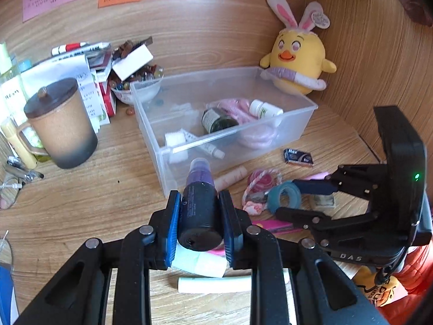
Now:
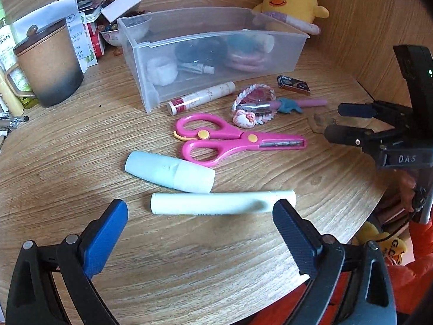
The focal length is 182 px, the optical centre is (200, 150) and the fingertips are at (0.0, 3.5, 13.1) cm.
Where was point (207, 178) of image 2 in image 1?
[220, 265]
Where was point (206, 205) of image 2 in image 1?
[219, 287]
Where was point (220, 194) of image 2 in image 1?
[230, 278]
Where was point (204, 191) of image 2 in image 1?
[218, 275]
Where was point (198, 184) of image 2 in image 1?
[213, 271]
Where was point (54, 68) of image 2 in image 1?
[69, 138]
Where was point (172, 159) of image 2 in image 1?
[193, 252]
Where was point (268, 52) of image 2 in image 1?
[277, 126]
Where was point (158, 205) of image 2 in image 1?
[183, 288]
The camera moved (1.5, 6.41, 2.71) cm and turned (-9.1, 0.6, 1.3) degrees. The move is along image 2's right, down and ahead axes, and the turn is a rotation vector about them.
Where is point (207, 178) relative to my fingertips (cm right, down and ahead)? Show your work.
In image 1: (220, 265)
Lens distortion: too large to triangulate
Depth ≈ 13.4 cm
Right of the camera = (x - centre x) * depth / focal length = (207 - 200) * 13.4 / 182 = 0.5 cm
Down from the camera = (y - centre y) * depth / focal length = (178 - 150) * 13.4 / 182 = 2.1 cm
Offset = (right, down, depth) - fingertips = (0.5, 2.1, 13.4) - (0.0, 3.5, 13.1) = (0.5, -1.4, 0.3) cm
Between the fingers? maybe
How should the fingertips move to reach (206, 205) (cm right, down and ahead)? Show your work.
In image 1: (219, 287)
Lens distortion: too large to triangulate
Depth ≈ 11.9 cm
Right of the camera = (x - centre x) * depth / focal length = (206 - 200) * 11.9 / 182 = 0.4 cm
Down from the camera = (y - centre y) * depth / focal length = (205 - 150) * 11.9 / 182 = 3.6 cm
Offset = (right, down, depth) - fingertips = (0.4, 3.6, 11.9) - (0.0, 3.5, 13.1) = (0.4, 0.1, -1.2) cm
Between the fingers? yes
